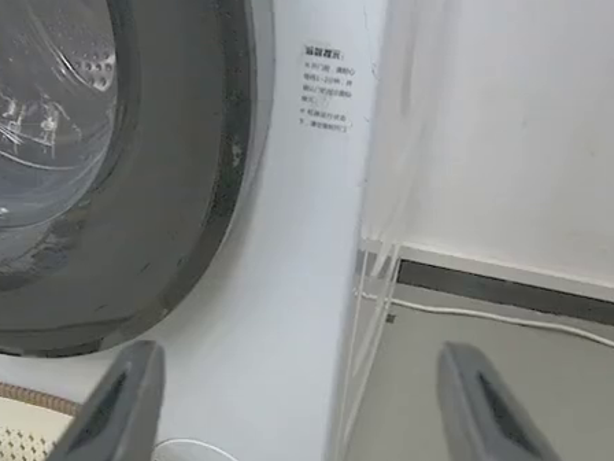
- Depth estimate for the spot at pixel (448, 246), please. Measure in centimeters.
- 101.0 centimeters
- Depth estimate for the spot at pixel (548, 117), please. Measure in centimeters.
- 89.2 centimeters
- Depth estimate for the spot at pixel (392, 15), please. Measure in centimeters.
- 38.8 centimeters
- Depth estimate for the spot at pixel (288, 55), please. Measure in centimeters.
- 39.5 centimeters
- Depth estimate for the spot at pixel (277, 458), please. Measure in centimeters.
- 55.6 centimeters
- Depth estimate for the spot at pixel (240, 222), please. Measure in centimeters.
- 45.4 centimeters
